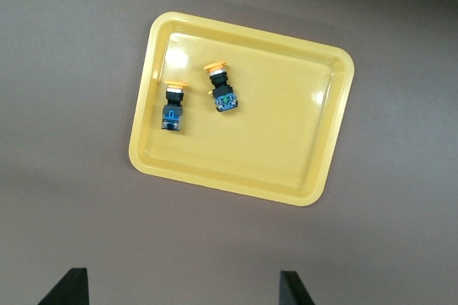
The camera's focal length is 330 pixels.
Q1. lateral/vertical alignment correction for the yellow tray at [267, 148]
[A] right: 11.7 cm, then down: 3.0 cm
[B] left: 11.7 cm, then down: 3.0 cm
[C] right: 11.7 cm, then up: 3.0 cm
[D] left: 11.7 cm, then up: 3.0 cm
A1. [C]

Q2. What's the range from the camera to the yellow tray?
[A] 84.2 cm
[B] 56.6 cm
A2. [B]

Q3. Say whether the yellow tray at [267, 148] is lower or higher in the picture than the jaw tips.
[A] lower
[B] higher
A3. [B]

